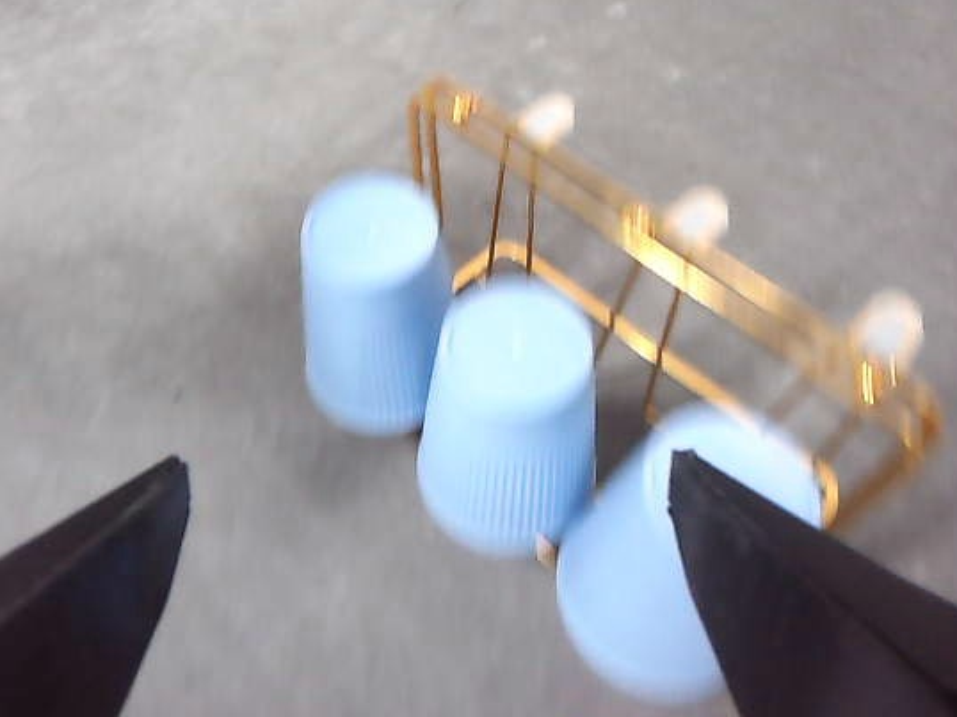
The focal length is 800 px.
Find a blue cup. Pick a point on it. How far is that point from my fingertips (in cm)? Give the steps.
Where the fingertips would meet: pixel (433, 480), depth ≈ 12.3 cm
Blue cup: pixel (506, 459), depth ≈ 29.7 cm
Ahead = object depth − fingertip depth = 29.7 − 12.3 = 17.4 cm
Right of the fingertips ≈ 2.8 cm
Down from the fingertips ≈ 3.4 cm
Total distance = √(ahead² + right² + down²) = √(17.4² + 2.8² + 3.4²) = 17.9 cm
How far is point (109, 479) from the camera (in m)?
0.431
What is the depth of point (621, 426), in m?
0.427
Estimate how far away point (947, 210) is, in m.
0.488
